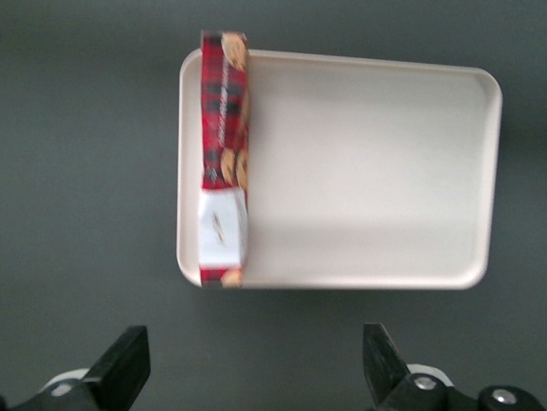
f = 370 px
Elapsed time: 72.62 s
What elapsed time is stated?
The stated elapsed time is 72.62 seconds.
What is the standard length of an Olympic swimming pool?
50 metres.
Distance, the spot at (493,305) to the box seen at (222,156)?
38.4 cm
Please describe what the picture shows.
A long, narrow package with a red tartan pattern and pictures of biscuits lies along the left side of a pale rectangular tray on a dark surface, with two black gripper fingers at the lower edge.
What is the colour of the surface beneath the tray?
The surface is dark grey.
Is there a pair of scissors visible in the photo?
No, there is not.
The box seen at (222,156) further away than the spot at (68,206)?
no
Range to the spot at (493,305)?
45.6 cm
